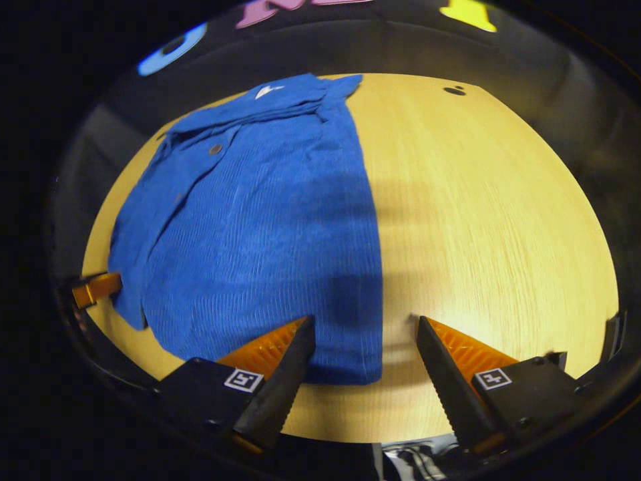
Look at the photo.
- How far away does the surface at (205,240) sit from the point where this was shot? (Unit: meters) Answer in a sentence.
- The surface at (205,240) sits 0.188 meters from the camera.
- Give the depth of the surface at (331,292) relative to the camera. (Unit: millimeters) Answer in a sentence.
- The surface at (331,292) sits 147 millimeters from the camera.
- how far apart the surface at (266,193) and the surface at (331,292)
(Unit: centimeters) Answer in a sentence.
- The 3D distance between the surface at (266,193) and the surface at (331,292) comes to 12.5 centimeters.
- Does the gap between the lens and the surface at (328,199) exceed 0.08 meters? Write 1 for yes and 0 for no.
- 1
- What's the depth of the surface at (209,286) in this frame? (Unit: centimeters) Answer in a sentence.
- The distance from the camera to the surface at (209,286) is 16.3 centimeters.
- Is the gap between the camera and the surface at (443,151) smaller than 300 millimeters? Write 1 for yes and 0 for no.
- 1
